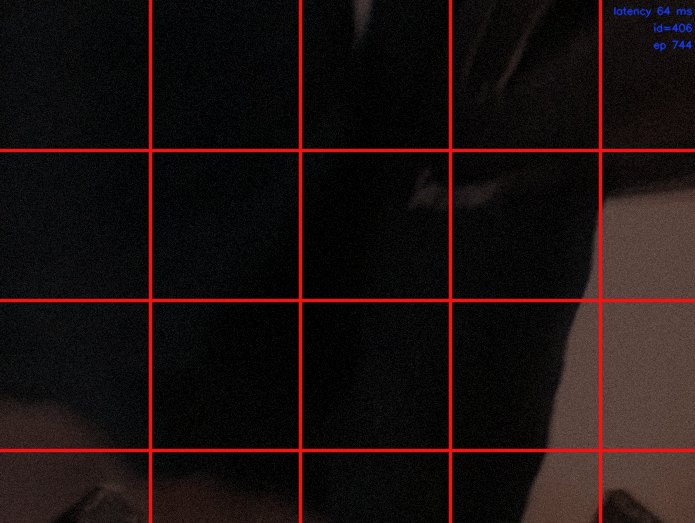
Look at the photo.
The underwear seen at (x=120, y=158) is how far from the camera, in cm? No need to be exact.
Roughly 9 cm from the viewpoint.
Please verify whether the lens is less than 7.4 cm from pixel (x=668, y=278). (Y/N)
N
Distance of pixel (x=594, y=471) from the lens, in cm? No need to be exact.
About 12 cm from the camera.
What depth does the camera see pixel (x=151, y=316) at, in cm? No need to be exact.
Approximately 9 cm.
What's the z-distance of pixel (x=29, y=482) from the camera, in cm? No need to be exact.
About 11 cm.
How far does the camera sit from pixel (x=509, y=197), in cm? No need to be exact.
That's 8 cm.
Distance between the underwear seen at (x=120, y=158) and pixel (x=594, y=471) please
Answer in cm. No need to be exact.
The distance is about 11 cm.
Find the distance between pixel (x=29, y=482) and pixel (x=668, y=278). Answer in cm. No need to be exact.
Around 14 cm, point to point.
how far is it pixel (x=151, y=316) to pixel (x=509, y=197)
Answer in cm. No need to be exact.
It comes to 6 cm.
